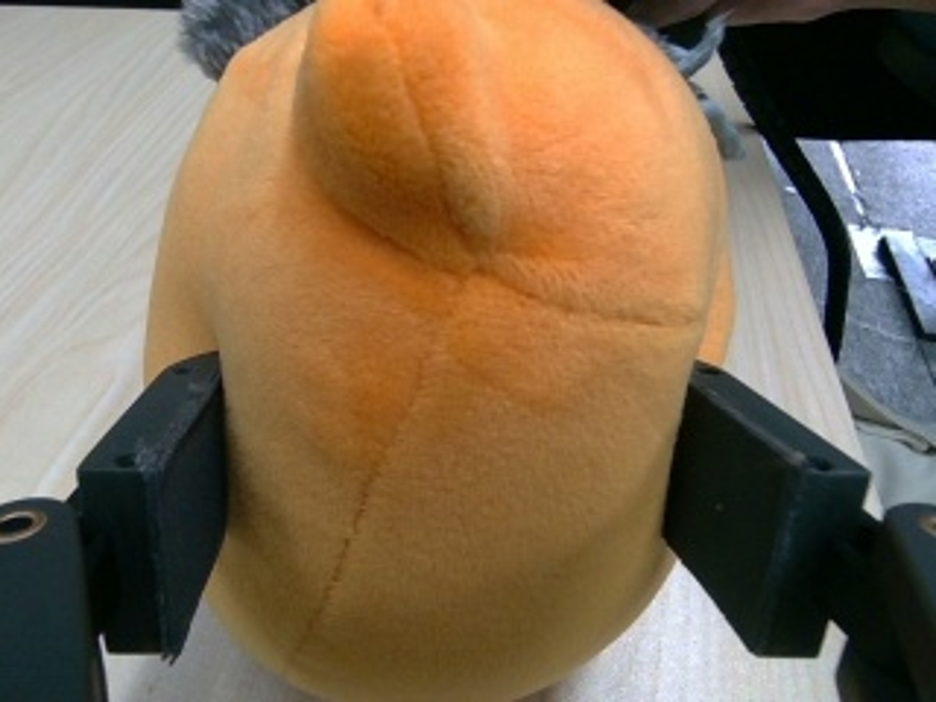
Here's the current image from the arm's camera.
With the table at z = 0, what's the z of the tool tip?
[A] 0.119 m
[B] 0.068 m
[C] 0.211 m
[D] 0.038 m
[B] 0.068 m
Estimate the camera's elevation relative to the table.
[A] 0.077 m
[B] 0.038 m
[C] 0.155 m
[C] 0.155 m
